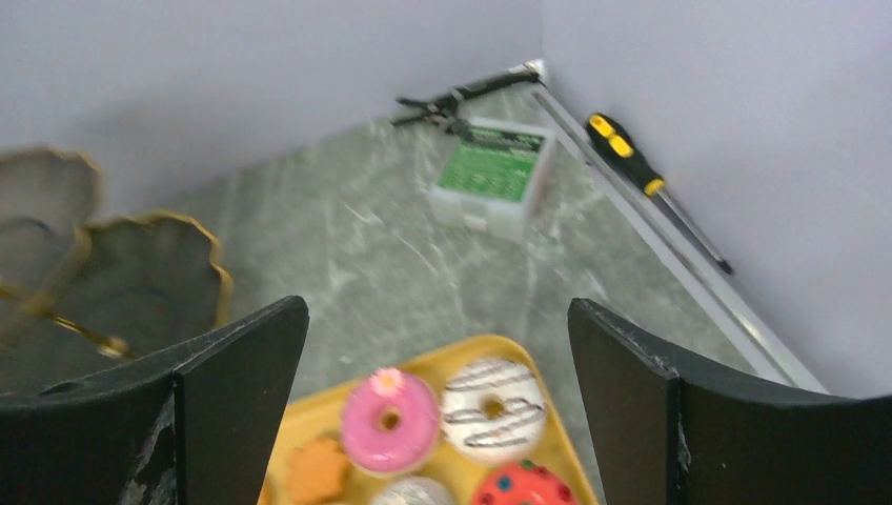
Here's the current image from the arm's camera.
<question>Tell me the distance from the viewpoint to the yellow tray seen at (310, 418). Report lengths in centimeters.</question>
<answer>roughly 33.3 centimeters</answer>
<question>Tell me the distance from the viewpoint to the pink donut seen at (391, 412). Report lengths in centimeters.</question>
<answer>roughly 31.2 centimeters</answer>
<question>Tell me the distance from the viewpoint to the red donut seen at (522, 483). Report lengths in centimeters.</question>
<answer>roughly 26.2 centimeters</answer>
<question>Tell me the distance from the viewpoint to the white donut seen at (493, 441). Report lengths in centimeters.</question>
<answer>roughly 27.9 centimeters</answer>
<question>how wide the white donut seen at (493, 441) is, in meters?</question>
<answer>roughly 0.065 meters</answer>
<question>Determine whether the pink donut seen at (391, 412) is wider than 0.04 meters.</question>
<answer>yes</answer>
